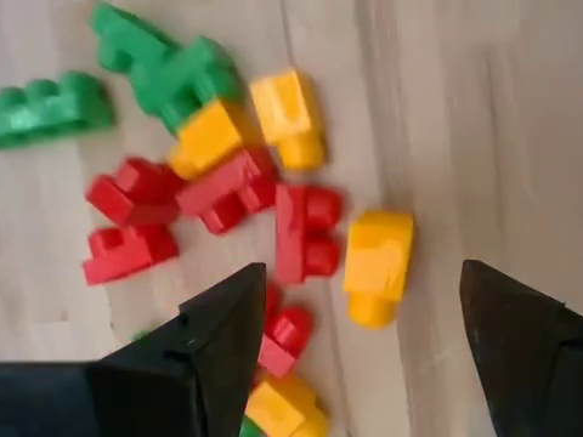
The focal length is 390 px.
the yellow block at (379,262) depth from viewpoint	202mm
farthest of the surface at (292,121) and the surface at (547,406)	the surface at (292,121)
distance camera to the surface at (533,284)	237mm
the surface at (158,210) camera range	270mm
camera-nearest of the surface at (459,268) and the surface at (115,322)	the surface at (459,268)
